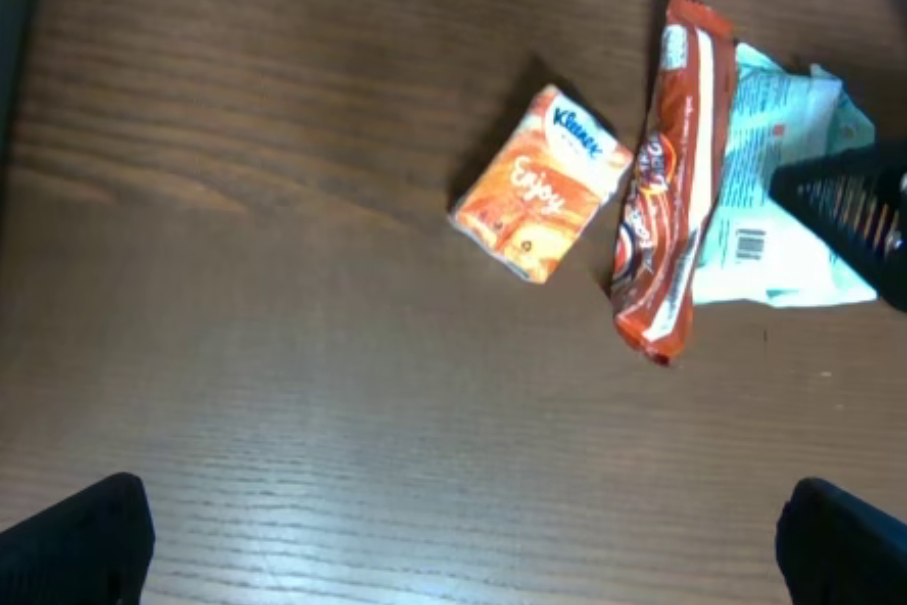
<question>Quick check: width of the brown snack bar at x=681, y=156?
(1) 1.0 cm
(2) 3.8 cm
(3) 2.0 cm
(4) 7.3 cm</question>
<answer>(2)</answer>
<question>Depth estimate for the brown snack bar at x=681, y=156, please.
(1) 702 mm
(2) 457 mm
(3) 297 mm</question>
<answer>(3)</answer>
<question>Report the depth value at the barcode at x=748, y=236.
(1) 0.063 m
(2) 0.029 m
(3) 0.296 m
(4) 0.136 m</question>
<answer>(3)</answer>
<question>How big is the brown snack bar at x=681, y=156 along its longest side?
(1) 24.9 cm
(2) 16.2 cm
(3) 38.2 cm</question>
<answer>(2)</answer>
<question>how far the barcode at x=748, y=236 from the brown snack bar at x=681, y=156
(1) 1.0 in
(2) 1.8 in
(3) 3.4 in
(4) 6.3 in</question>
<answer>(2)</answer>
